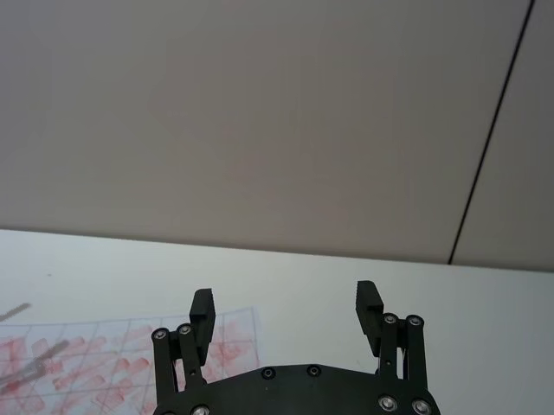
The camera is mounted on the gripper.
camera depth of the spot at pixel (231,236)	48.1 cm
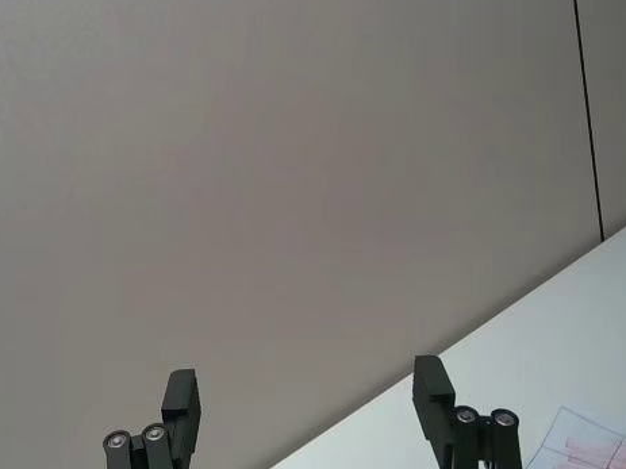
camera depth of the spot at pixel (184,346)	35.9 cm
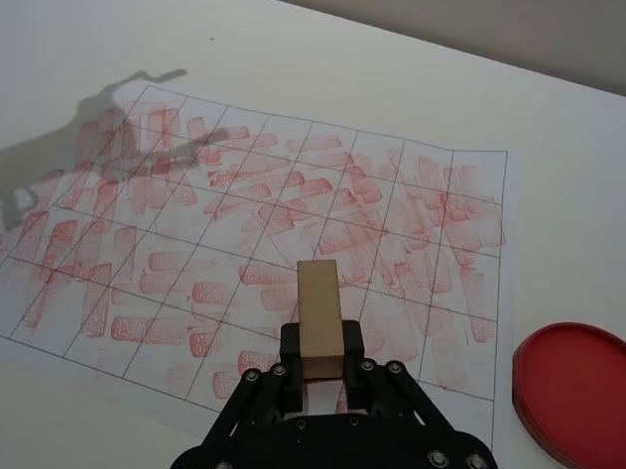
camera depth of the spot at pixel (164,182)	25.0 cm
